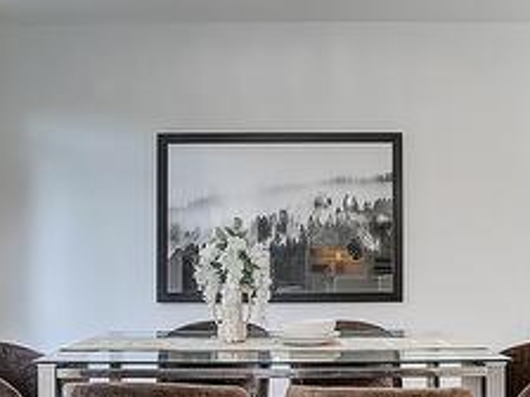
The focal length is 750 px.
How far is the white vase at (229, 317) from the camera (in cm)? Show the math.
Opposite edges: (230, 292), (232, 343)
Physical span: about 21.1 cm
Span in the image = sqrt((232 - 230)^2 + (343 - 292)^2) = 51 px
Depth = focal length * physical span / span in the image = 750 * 21.1 / 51 = 310.3 cm
